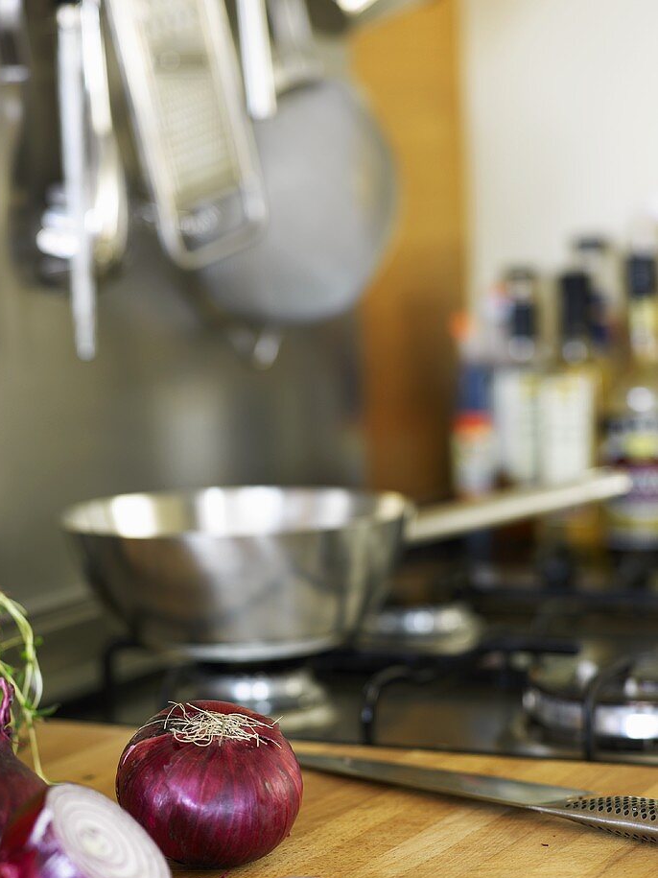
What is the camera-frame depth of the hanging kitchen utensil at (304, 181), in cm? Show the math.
Edges: (304, 2), (223, 312)
Real size parallel to the image plane: about 29.6 cm
Apparent size = sqrt((304 - 223)^2 + (312 - 2)^2) = 320 px
Focal length: about 1320 px
Distance from the camera = focal length * real size / apparent size = 1320 * 29.6 / 320 = 122.1 cm
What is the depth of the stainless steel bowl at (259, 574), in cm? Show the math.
Edges: (62, 526), (407, 526)
Real size parallel to the image plane: about 23.9 cm
Apparent size = 407 - 62 = 345 px
Distance from the camera = focal length * real size / apparent size = 1320 * 23.9 / 345 = 91.4 cm
